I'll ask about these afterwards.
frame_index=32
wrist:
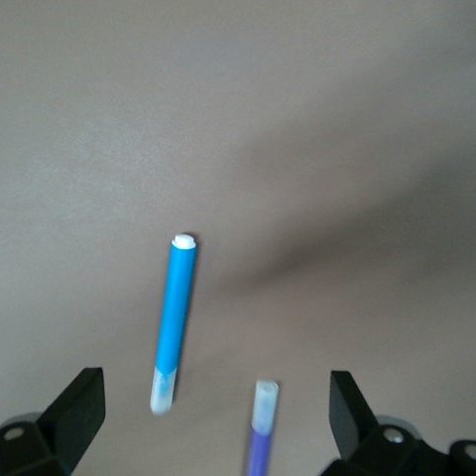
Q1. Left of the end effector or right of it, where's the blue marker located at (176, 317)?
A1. That's left.

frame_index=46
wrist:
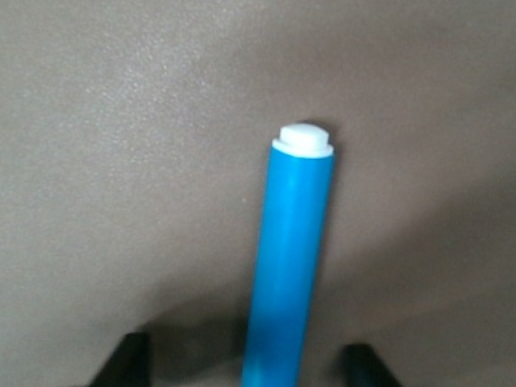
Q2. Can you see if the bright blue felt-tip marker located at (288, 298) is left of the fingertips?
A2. No.

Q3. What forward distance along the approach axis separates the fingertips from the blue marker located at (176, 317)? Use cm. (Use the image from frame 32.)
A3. 9.4 cm from the fingertips.

